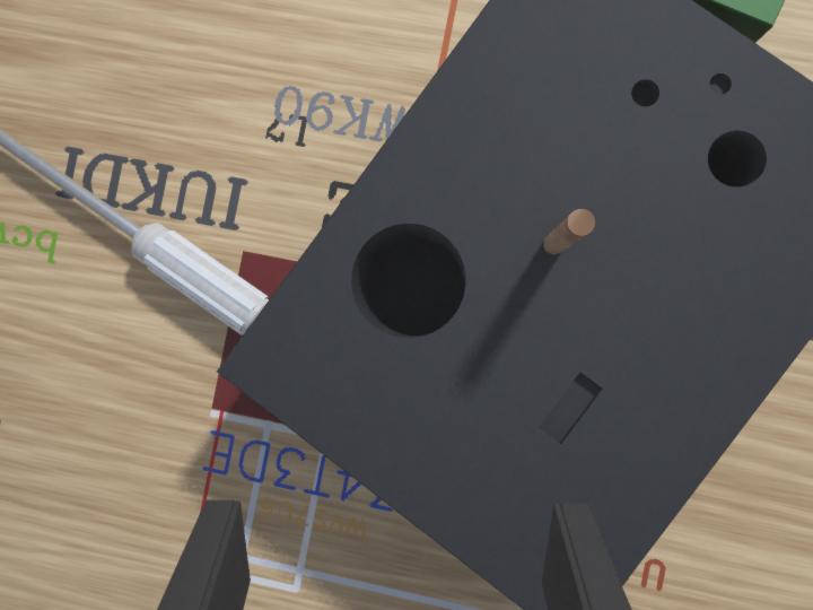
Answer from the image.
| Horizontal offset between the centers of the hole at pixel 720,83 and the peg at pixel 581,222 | 0.075 m |
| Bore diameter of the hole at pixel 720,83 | 0.007 m |
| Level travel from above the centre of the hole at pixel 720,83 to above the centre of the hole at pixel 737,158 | 0.025 m |
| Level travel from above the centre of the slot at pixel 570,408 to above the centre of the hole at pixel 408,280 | 0.068 m |
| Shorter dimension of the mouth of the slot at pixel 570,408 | 0.009 m |
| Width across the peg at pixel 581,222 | 0.007 m |
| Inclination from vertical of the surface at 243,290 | 37° |
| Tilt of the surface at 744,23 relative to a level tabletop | 90° |
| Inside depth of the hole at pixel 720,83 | 0.003 m |
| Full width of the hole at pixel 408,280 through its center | 0.039 m |
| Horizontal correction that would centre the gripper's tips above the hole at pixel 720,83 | 0.158 m |
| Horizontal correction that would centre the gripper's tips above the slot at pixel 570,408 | 0.053 m |
